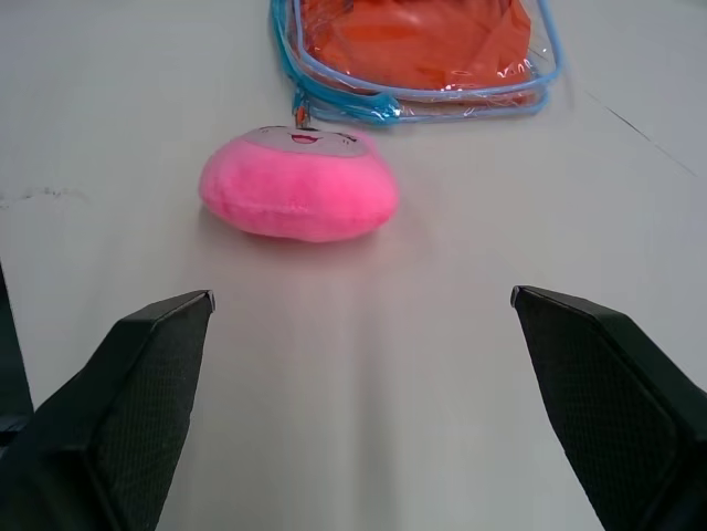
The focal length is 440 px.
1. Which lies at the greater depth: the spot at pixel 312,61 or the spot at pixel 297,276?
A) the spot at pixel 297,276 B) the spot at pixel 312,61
B
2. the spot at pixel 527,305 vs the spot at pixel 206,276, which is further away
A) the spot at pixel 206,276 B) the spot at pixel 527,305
A
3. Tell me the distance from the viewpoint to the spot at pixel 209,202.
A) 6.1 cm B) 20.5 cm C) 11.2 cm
B
